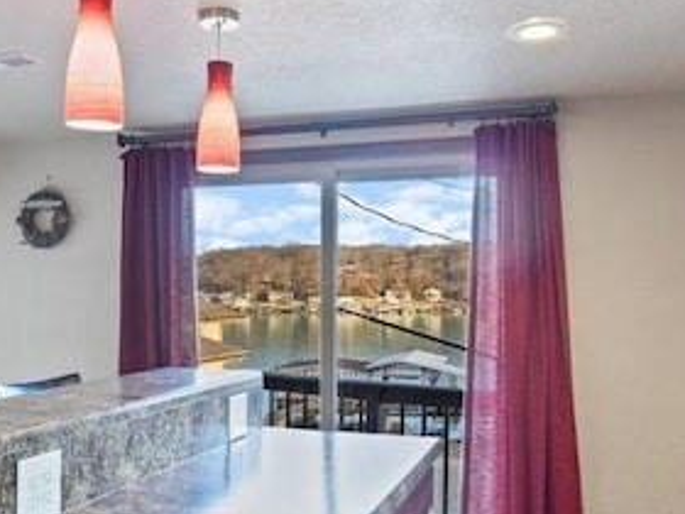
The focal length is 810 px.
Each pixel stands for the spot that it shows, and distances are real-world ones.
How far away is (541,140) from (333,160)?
0.97 meters

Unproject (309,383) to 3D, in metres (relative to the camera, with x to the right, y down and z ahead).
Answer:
(-0.17, 0.64, 4.08)

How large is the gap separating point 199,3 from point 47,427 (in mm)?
1331

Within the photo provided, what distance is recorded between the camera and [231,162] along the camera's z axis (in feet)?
7.12

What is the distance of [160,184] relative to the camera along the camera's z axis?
404 centimetres

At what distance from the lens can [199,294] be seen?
13.5ft

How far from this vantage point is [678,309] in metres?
3.47

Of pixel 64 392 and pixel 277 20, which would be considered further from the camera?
pixel 277 20

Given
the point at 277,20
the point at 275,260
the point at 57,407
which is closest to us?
the point at 57,407

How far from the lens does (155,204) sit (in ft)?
13.2

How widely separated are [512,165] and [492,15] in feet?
3.72

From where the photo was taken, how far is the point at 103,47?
1654 millimetres

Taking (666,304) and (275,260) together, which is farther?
(275,260)

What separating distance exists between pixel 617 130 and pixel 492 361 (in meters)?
1.11

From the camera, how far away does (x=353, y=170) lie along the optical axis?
394 centimetres

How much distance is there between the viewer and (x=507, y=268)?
139 inches

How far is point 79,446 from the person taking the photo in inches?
66.4

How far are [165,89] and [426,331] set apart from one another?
1643 mm

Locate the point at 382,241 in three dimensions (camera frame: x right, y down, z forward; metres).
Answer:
(0.19, -0.07, 3.94)

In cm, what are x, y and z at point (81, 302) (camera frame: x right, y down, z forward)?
(-142, 25, 433)

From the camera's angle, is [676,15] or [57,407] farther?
[676,15]

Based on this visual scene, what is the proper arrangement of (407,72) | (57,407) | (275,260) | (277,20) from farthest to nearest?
(275,260), (407,72), (277,20), (57,407)

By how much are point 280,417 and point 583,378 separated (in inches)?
62.4
